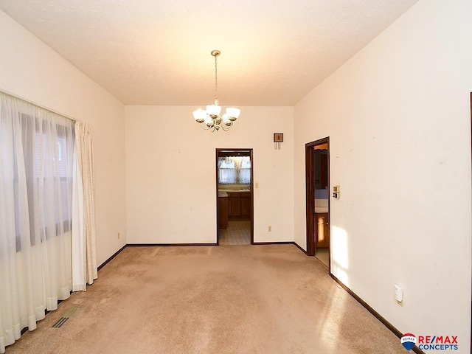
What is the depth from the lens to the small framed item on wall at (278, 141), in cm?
453.1
